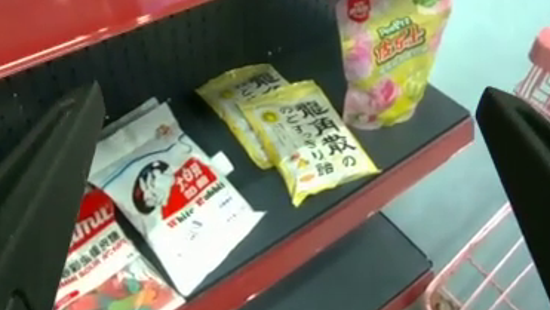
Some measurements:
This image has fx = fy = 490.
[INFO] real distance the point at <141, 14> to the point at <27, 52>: 6 centimetres.
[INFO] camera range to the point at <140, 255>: 54 centimetres.
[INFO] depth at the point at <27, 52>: 22 centimetres.
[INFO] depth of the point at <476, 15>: 190 centimetres.
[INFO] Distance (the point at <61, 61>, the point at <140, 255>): 26 centimetres.
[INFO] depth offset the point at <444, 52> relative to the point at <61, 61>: 114 centimetres.
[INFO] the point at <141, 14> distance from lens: 25 centimetres.
